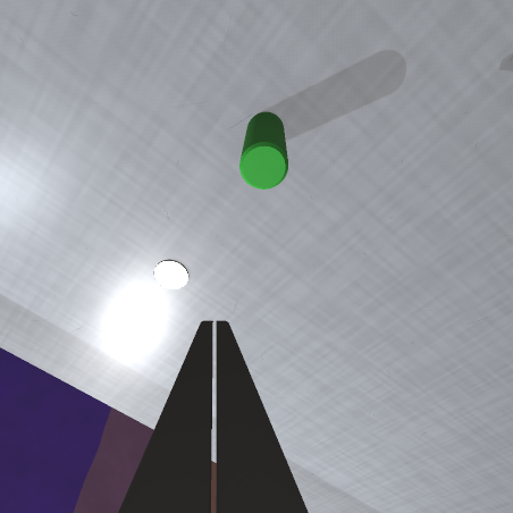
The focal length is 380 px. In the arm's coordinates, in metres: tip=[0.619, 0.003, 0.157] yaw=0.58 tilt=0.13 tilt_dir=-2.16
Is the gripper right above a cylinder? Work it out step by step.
Cylinder: pixel (265, 152)
Going straight down, the gripper lands at: (241, 179)
Offset right in the picture ≈ 0.013 m
Offset up in the picture ≈ 0.037 m
Picture right, in the arm's axes = (cos(yaw), sin(yaw)) = (cos(0.58), sin(0.58)) = (0.836, 0.548)
Picture up, in the arm's axes = (-sin(yaw), cos(yaw)) = (-0.548, 0.836)
Move = offset right × picture right + offset up × picture up = 0.013 × (0.836, 0.548) + 0.037 × (-0.548, 0.836) = (-0.009, 0.038) m
Goal = tip + move = (0.619, 0.003) + (-0.009, 0.038) = (0.610, 0.041) m
Distance to move = √((-0.009)² + 0.038²) = 0.039 m
Lined up (within 0.02 m)? 0.039 ≥ 0.02, so no
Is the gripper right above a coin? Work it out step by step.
Coin: pixel (171, 274)
Going straight down, the gripper lands at: (241, 179)
Offset right in the picture ≈ -0.048 m
Offset up in the picture ≈ -0.075 m
Picture right, in the arm's axes = (cos(yaw), sin(yaw)) = (cos(0.58), sin(0.58)) = (0.836, 0.548)
Picture up, in the arm's axes = (-sin(yaw), cos(yaw)) = (-0.548, 0.836)
Move = offset right × picture right + offset up × picture up = -0.048 × (0.836, 0.548) + (-0.075) × (-0.548, 0.836) = (0.001, -0.089) m
Goal = tip + move = (0.619, 0.003) + (0.001, -0.089) = (0.620, -0.086) m
Distance to move = √(0.001² + (-0.089)²) = 0.089 m
Lined up (within 0.02 m)? 0.089 ≥ 0.02, so no
